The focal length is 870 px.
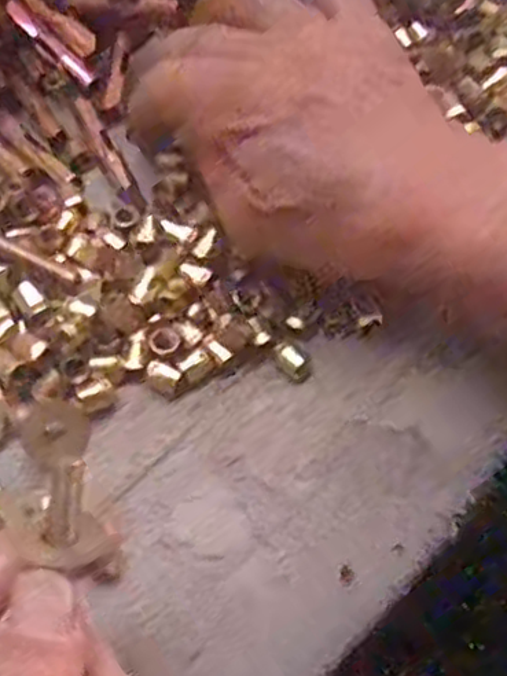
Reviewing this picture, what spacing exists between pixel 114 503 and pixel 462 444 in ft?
0.368

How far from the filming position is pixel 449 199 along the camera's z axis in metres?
0.262

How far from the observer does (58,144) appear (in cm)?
32.9

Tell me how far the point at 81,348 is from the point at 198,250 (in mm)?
52

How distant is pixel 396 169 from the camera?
0.858ft

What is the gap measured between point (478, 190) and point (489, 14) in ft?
0.430

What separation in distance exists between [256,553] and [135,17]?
0.716 ft

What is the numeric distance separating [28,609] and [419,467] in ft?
0.455

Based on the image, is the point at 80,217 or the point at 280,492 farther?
the point at 80,217

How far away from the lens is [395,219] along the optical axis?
261 millimetres

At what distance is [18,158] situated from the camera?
0.324 metres

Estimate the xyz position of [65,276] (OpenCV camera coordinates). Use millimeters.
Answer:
(-62, -20, 289)

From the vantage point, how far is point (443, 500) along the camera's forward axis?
0.899 feet

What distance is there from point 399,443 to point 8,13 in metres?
0.222

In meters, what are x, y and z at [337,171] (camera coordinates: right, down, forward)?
(0.025, -0.049, 0.260)

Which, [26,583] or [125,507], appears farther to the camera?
[125,507]

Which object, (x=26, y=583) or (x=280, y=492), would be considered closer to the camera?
(x=26, y=583)

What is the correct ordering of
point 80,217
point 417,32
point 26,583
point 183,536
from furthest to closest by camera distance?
point 417,32 > point 80,217 > point 183,536 > point 26,583

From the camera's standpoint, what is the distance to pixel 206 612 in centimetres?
24.7

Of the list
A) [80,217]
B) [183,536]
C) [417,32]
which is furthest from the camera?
[417,32]

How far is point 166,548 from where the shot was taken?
0.255 m

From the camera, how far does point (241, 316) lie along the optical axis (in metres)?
0.292

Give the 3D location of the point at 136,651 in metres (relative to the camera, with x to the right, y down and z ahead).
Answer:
(-0.033, 0.089, 0.239)
